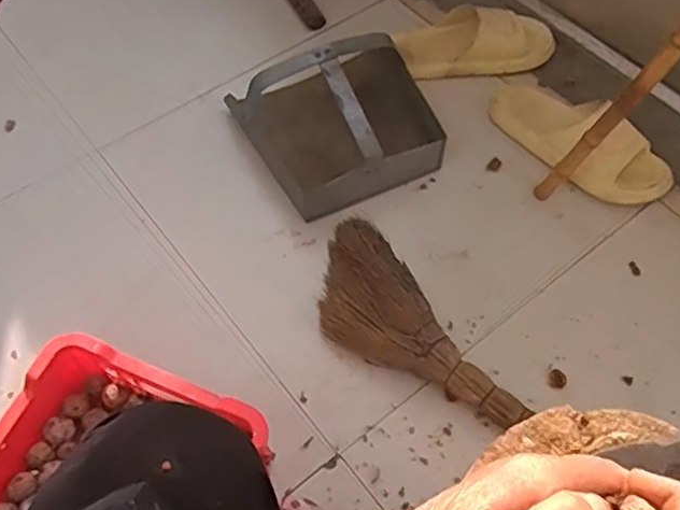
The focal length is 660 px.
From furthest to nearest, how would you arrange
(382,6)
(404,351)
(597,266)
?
1. (382,6)
2. (597,266)
3. (404,351)

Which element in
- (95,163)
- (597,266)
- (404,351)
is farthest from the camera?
(95,163)

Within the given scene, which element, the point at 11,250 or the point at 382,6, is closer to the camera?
the point at 11,250

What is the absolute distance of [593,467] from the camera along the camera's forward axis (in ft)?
0.853

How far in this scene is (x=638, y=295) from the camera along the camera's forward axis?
88.0 centimetres

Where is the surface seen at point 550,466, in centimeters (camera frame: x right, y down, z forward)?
(8.2, 8.2, 25.2)

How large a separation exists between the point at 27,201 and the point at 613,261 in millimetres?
849

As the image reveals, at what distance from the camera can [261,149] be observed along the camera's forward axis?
39.76 inches

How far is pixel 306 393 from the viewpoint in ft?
2.668

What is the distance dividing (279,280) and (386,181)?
211mm

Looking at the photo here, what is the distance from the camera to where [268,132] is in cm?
101.8

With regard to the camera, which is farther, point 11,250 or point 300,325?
point 11,250

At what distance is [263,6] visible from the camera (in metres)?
1.364

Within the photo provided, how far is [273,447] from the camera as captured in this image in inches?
30.89

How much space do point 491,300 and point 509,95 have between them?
35.9 cm

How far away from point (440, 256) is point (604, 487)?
2.181ft

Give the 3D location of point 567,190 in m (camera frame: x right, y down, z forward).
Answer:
(0.343, -0.096, 0.981)

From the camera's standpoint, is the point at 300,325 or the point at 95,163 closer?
the point at 300,325

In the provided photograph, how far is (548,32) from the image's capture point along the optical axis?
1.098 meters

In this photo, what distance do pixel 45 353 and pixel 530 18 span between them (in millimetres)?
897

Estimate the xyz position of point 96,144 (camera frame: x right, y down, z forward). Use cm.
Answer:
(-37.4, -16.9, 102.3)

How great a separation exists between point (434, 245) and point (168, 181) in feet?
1.354

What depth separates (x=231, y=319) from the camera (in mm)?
854
